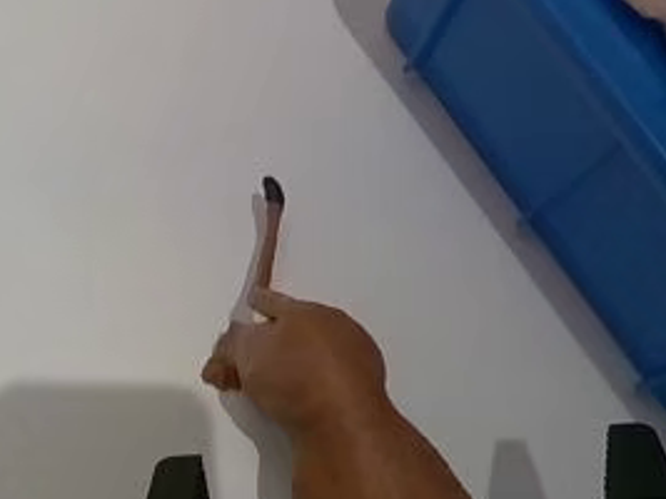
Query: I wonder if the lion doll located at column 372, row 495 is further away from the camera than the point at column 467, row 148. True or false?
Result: false
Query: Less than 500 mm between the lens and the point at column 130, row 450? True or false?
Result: true
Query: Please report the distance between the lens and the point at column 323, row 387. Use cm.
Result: 16.9 cm
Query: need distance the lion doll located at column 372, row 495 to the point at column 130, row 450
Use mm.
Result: 65 mm
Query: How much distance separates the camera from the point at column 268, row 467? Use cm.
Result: 21.1 cm
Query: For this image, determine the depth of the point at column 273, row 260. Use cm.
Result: 22.2 cm
